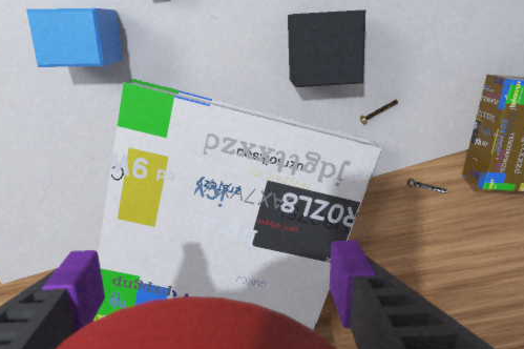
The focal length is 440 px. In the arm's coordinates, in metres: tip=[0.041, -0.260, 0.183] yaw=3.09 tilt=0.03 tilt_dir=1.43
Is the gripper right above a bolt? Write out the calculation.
Bolt: at (377, 111)
Going straight down, the gripper lands at: (227, 162)
Offset right in the picture ≈ 0.087 m
Offset up in the picture ≈ 0.024 m
Picture right, in the arm's axes = (cos(yaw), sin(yaw)) = (cos(3.09), sin(3.09)) = (-0.999, 0.052)
Picture up, in the arm's axes = (-sin(yaw), cos(yaw)) = (-0.052, -0.999)
Move = offset right · picture right + offset up · picture up = 0.087 · (-0.999, 0.052) + 0.024 · (-0.052, -0.999) = (-0.088, -0.019) m
New position = tip + move = (0.041, -0.260) + (-0.088, -0.019) = (-0.047, -0.279) m
Distance to move = √((-0.088)² + (-0.019)²) = 0.090 m
Lined up (within 0.02 m)? 0.090 ≥ 0.02, so no
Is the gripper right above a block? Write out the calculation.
Block: at (327, 47)
Going straight down, the gripper lands at: (227, 162)
Offset right in the picture ≈ 0.051 m
Offset up in the picture ≈ 0.061 m
Picture right, in the arm's axes = (cos(yaw), sin(yaw)) = (cos(3.09), sin(3.09)) = (-0.999, 0.052)
Picture up, in the arm's axes = (-sin(yaw), cos(yaw)) = (-0.052, -0.999)
Move = offset right · picture right + offset up · picture up = 0.051 · (-0.999, 0.052) + 0.061 · (-0.052, -0.999) = (-0.054, -0.058) m
New position = tip + move = (0.041, -0.260) + (-0.054, -0.058) = (-0.013, -0.318) m
Distance to move = √((-0.054)² + (-0.058)²) = 0.079 m
Lined up (within 0.02 m)? 0.079 ≥ 0.02, so no
